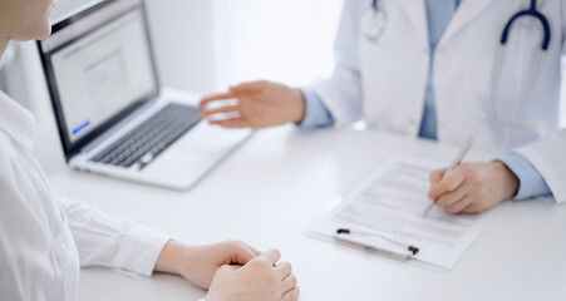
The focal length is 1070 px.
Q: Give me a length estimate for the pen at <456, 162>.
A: Estimated 14 centimetres.
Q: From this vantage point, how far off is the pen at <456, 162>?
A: Roughly 149 centimetres from the viewpoint.
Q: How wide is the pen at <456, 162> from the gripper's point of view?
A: I'd put it at 1 centimetre.
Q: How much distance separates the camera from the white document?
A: It's about 147 centimetres away.
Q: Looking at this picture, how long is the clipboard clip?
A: I'd put the clipboard clip at 11 centimetres.
